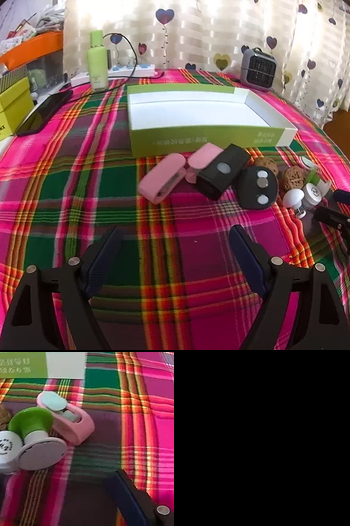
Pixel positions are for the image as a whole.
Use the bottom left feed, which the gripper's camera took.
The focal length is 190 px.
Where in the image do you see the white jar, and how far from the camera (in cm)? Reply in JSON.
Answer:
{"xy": [3, 449], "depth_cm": 11.3}

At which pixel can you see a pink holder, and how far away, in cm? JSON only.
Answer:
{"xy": [70, 418], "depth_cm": 13.3}

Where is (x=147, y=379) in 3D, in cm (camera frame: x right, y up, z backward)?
(7.0, 6.5, -19.6)

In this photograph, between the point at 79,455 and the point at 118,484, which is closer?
the point at 118,484

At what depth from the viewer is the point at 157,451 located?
0.143m

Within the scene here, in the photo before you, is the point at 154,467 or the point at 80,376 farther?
the point at 80,376

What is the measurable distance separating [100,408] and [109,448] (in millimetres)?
41

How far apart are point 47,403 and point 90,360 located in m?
0.103

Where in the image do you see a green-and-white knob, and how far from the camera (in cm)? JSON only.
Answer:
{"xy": [36, 436], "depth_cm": 11.2}

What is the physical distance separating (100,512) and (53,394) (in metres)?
0.094

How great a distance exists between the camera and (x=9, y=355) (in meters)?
0.156

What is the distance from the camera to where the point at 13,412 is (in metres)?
0.155

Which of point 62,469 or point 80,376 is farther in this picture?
point 80,376

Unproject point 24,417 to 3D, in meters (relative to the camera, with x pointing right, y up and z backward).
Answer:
(-0.042, 0.015, -0.119)

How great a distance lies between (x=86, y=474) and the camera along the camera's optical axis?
129 millimetres

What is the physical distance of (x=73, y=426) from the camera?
0.421 ft

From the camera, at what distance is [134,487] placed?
95mm

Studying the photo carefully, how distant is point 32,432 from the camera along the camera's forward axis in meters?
0.115

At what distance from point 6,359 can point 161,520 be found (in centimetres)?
18.2
